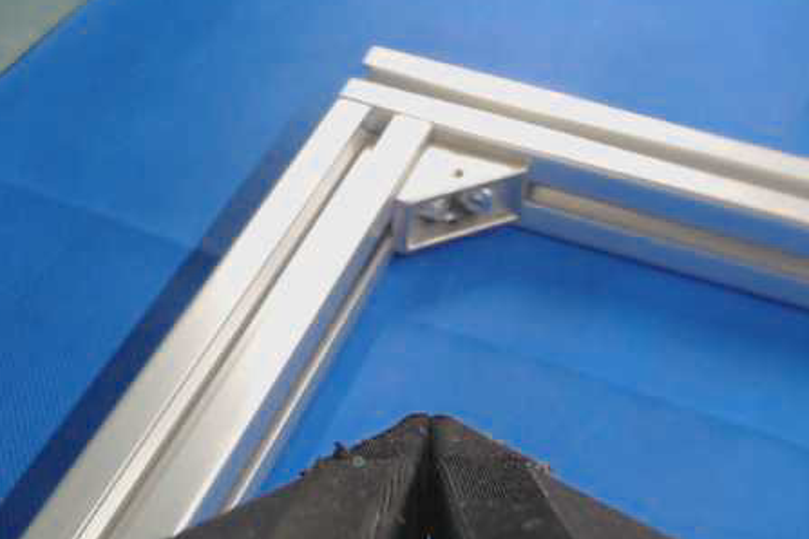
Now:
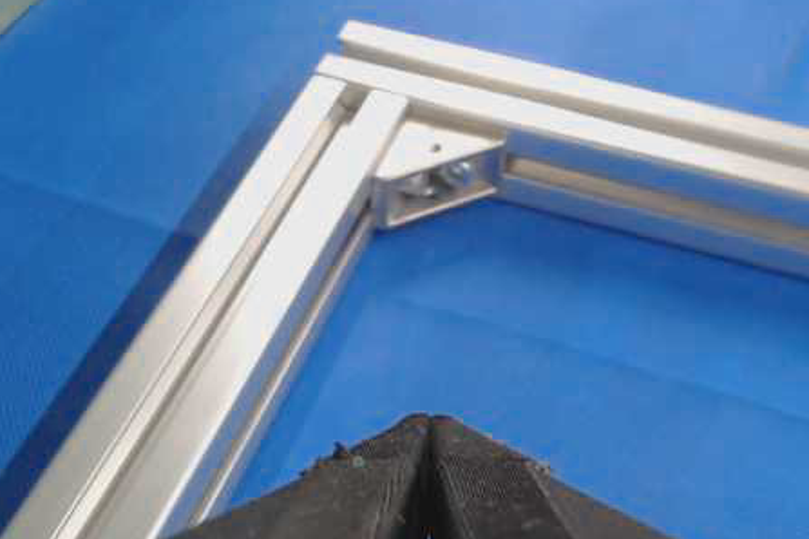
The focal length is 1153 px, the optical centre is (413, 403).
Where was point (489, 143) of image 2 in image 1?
[511, 170]
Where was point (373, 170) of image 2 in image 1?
[395, 194]
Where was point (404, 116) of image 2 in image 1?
[427, 142]
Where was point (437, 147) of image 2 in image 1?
[458, 173]
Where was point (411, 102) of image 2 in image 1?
[434, 127]
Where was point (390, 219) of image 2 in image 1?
[410, 243]
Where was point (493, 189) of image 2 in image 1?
[514, 216]
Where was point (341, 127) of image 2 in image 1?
[364, 150]
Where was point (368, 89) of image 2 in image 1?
[392, 114]
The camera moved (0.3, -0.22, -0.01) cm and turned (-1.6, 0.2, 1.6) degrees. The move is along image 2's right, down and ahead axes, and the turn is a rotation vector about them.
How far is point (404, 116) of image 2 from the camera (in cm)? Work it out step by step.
Match in image 1: (427, 142)
Lens distortion: small
Without the rotation = (427, 142) rotated by (1.6, -0.2, -1.6) degrees = (415, 108)
Shift in x = 415 - 404 = 11 px
Pixels from centre = 415 - 413 = 2 px
Depth = (focal length * move right - pixels from centre * move ahead) / shift = (1153 * 0.3 - 2 * (-0.01)) / 11 = (345.9 - (-0.02)) / 11 = 345.92 / 11 = 31.4 cm
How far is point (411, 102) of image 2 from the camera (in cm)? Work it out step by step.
Match in image 1: (434, 127)
Lens distortion: small
Without the rotation = (434, 127) rotated by (1.6, -0.2, -1.6) degrees = (422, 92)
Shift in x = 422 - 411 = 11 px
Pixels from centre = 422 - 413 = 9 px
Depth = (focal length * move right - pixels from centre * move ahead) / shift = (1153 * 0.3 - 9 * (-0.01)) / 11 = (345.9 - (-0.09)) / 11 = 345.99 / 11 = 31.5 cm
